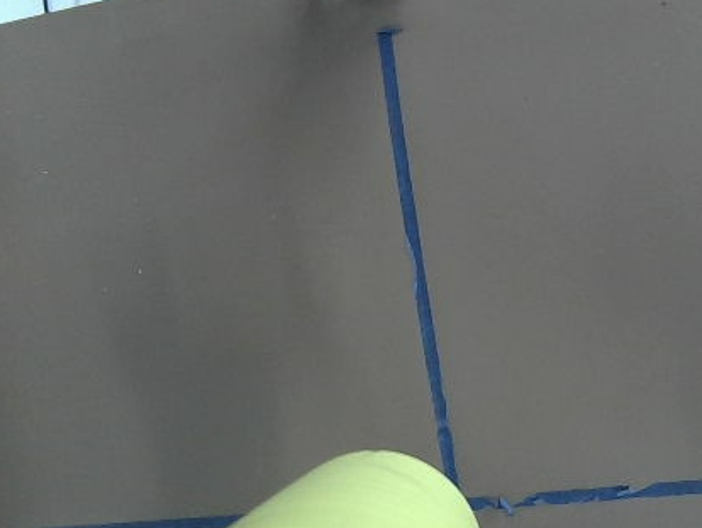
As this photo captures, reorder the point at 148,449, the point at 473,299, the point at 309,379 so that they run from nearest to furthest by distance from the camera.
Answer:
1. the point at 473,299
2. the point at 309,379
3. the point at 148,449

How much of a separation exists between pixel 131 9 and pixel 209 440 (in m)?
0.327

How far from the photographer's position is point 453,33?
0.532 m

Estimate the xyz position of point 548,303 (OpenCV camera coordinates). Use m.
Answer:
(0.136, 0.027, 0.531)

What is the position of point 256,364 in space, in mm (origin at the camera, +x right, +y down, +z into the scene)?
(-70, 75, 597)

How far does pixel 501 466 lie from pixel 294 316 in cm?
18.5

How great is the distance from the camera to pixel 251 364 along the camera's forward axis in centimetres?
59.8

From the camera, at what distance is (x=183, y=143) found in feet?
1.956

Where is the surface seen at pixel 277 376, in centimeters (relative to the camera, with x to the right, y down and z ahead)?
(-5.4, 8.4, 59.3)

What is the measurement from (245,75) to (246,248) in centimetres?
12.5

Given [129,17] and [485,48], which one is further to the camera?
[129,17]

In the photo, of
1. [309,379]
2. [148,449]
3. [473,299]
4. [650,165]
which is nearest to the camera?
[650,165]

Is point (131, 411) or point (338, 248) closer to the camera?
point (338, 248)

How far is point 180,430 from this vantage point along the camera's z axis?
620 mm

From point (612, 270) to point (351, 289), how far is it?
0.185 meters

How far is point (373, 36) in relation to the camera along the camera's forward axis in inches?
21.56

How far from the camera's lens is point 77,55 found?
0.612 m

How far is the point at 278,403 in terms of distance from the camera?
0.594 m

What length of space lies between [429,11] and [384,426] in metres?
0.296

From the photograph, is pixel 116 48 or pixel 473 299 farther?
pixel 116 48

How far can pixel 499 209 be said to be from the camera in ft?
1.756

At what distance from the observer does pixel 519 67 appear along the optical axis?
20.55 inches

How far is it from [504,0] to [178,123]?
0.252 m
